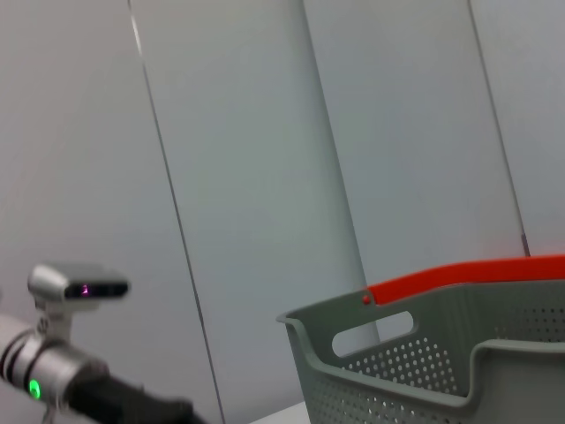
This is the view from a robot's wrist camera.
Depth difference? point (124,219) vs. point (436,195). (in mm)

About 144 mm

